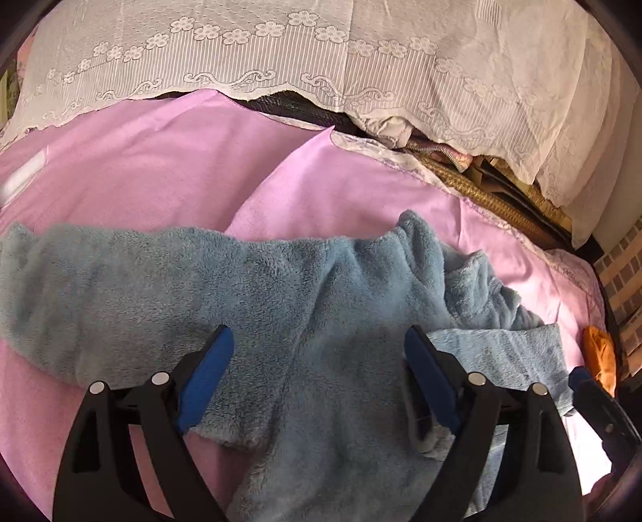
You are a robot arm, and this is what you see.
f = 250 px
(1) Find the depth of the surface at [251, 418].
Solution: Approx. 10 centimetres.
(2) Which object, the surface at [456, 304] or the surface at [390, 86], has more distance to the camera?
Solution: The surface at [390, 86].
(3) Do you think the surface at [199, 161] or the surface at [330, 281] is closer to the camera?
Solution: The surface at [330, 281].
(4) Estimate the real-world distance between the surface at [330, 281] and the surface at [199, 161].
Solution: Approx. 21 centimetres.
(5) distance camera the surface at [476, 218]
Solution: Approx. 32 centimetres.
